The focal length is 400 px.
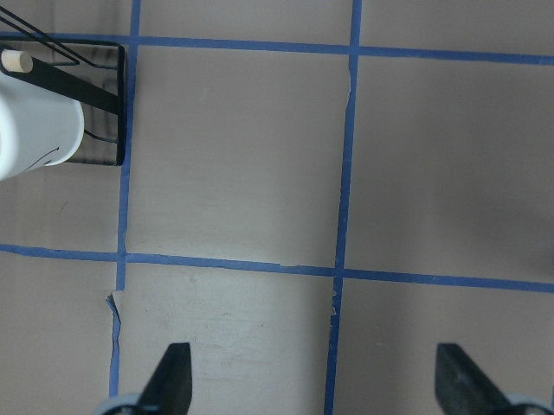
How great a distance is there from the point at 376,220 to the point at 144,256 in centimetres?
25.8

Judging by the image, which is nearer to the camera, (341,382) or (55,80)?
(55,80)

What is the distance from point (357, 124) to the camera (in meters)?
0.430

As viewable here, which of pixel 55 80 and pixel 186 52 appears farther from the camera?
pixel 186 52

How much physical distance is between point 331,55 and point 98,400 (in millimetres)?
461

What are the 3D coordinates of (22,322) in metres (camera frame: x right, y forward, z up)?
(-0.291, 0.453, -0.128)

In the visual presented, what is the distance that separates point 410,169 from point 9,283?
463 millimetres

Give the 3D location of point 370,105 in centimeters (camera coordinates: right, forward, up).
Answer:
(9.7, 42.9, 11.0)

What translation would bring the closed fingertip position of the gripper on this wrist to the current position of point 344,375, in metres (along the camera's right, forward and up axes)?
(0.058, 0.277, -0.124)

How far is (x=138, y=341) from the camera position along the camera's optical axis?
17.60 inches

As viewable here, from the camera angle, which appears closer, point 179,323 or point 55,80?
point 55,80

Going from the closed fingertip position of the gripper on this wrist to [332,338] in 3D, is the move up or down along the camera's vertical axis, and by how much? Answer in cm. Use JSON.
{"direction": "down", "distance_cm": 8.3}

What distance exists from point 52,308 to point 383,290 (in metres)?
0.368

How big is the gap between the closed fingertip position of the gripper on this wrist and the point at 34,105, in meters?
0.284

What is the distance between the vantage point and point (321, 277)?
436mm

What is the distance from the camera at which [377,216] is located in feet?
1.415

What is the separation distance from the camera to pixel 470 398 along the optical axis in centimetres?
11.8

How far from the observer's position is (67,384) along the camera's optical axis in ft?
1.484

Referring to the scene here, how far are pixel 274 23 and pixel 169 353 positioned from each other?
38.6 cm

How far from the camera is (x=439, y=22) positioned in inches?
16.64

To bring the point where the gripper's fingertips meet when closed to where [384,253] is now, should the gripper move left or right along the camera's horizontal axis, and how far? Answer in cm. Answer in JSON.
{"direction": "right", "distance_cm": 10.1}

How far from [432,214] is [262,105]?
0.711 ft

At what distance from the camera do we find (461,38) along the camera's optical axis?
1.385 feet

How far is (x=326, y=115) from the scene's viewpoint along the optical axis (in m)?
0.431

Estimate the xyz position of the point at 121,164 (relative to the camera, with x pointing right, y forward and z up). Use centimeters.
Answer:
(-17.4, 44.3, 4.9)
